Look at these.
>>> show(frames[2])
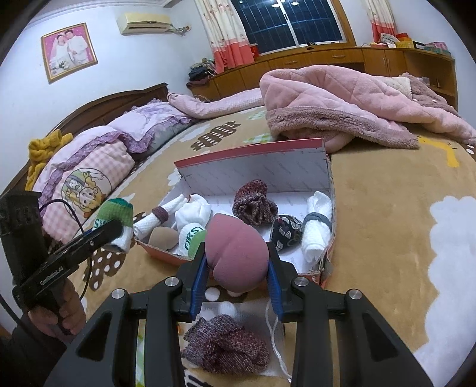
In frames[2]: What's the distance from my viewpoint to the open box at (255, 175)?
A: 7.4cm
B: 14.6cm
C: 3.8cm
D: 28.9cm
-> D
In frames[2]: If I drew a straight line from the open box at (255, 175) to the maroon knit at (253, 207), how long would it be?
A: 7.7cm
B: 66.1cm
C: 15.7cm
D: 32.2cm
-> A
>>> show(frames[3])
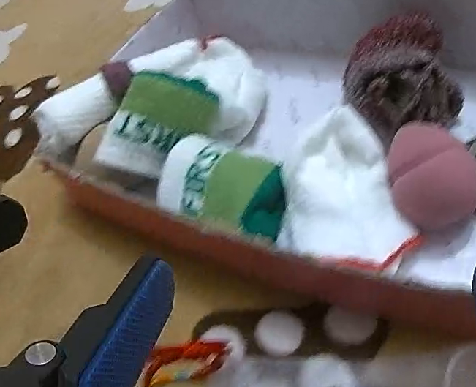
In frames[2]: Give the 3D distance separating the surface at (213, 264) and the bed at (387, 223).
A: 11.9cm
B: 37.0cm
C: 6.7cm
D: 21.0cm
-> D
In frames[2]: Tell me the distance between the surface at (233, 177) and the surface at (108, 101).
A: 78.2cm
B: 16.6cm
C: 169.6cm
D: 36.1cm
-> C
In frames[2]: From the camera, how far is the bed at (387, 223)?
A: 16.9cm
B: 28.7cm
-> A
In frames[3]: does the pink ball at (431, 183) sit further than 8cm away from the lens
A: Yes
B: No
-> A
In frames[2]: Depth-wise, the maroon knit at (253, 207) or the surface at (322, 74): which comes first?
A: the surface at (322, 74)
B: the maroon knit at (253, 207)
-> B
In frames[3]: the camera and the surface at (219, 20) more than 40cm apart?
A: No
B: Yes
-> A
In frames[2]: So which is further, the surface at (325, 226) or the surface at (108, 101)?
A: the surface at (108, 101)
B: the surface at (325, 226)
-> A
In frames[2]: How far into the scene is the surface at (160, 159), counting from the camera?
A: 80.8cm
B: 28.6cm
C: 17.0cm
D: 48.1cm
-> A
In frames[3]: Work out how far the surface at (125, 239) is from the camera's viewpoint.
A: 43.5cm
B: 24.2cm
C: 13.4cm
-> B
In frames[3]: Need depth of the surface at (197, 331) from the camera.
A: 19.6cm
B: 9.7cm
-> A
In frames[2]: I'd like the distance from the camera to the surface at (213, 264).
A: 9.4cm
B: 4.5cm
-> A
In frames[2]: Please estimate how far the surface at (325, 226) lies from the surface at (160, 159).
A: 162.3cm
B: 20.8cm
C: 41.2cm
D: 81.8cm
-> D
